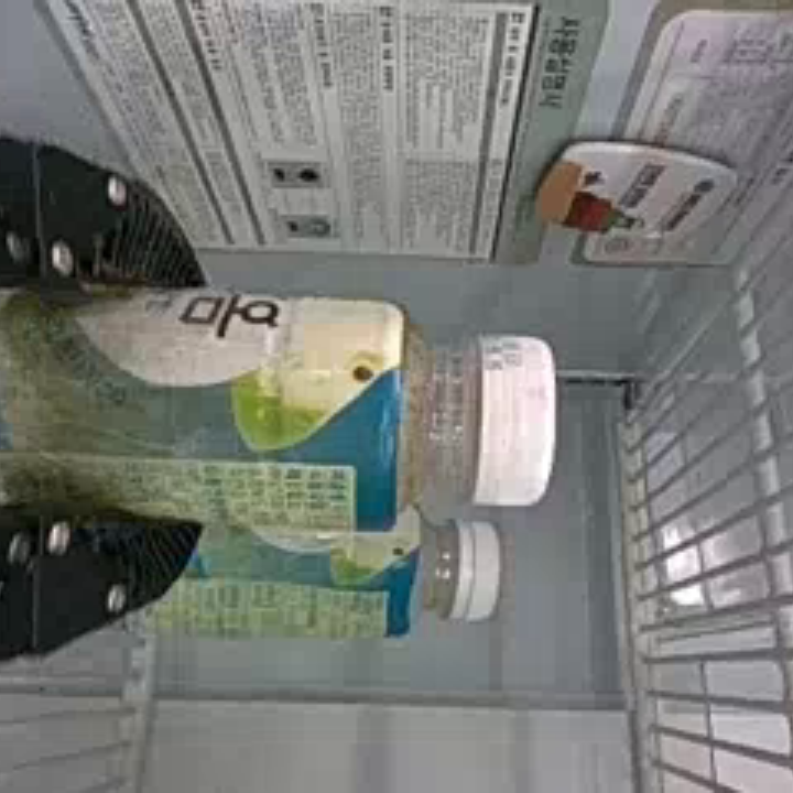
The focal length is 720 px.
How long is the white cap in actual size, in meters? No need to be exact.
Answer: 0.04
What's the distance to the white cap from the camera position, in meters? No need to be exact.
Answer: 0.15
Would the white cap make it through a 0.03 m-wide passage?
Answer: yes
